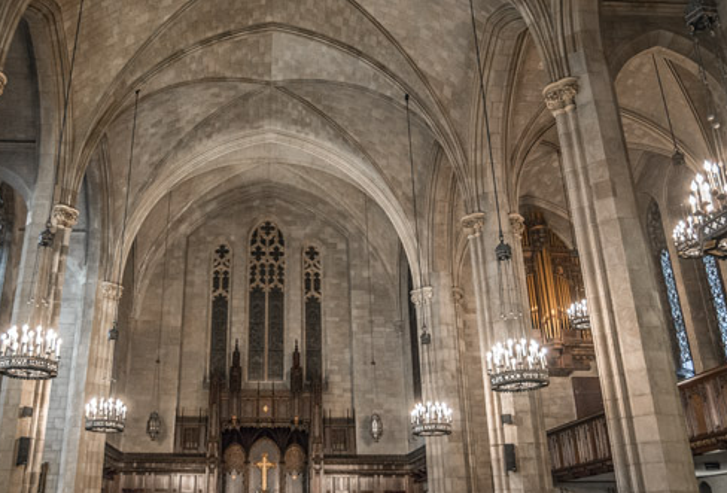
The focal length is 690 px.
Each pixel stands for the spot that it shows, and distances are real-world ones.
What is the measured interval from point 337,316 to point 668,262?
12.9 metres

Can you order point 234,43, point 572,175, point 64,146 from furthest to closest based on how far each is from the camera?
point 234,43 > point 64,146 > point 572,175

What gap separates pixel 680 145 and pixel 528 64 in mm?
4430

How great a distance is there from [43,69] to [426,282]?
1274 cm

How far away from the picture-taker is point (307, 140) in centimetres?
2319

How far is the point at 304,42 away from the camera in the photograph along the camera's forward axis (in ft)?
63.6

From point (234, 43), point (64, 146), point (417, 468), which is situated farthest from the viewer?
point (417, 468)

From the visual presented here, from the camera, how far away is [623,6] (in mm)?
13249

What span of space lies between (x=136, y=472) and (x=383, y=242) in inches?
519

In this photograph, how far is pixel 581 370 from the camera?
74.0 ft

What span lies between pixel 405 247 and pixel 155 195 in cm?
843

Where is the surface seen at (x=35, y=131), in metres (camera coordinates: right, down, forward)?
(-8.54, -2.99, 16.95)

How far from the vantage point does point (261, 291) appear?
29.1m

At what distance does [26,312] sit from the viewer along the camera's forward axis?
12960 mm

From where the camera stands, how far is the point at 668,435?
948 cm

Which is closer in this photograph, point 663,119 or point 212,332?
point 663,119

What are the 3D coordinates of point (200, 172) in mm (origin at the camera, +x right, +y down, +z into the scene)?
(-5964, -2713, 24505)

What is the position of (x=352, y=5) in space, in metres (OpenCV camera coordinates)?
(-0.33, -6.08, 17.44)

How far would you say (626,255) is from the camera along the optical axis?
34.1 feet

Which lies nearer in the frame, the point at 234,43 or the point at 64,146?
the point at 64,146

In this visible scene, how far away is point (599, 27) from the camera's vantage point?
1215 centimetres

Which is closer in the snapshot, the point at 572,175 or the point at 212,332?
the point at 572,175

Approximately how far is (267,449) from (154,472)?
438cm
